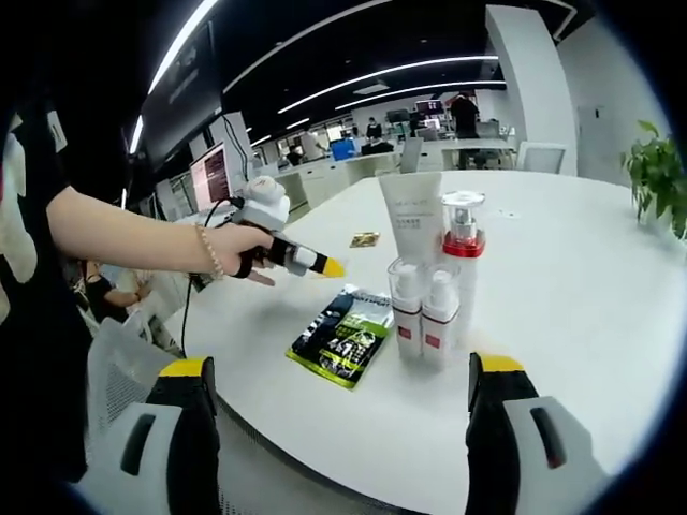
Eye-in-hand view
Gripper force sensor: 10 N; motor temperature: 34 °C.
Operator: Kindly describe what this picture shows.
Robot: In an open office, a person's hand holds a yellow-tipped device over a white table bearing packets and bottles, with two yellow-tipped gripper jaws in the foreground.
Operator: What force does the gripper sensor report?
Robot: 10 N.
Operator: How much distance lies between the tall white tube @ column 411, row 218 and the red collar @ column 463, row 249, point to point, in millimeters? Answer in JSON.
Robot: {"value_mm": 57}
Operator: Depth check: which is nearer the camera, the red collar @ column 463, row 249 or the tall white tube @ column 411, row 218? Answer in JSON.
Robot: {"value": "red collar"}
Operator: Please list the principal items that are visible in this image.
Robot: A white table, a black and green packet, a small gold packet, several bottles, a white tube, a hand holding a device, gripper jaws, a plant, chairs and monitors are visible.
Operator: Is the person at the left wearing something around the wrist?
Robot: Yes, a beaded bracelet.
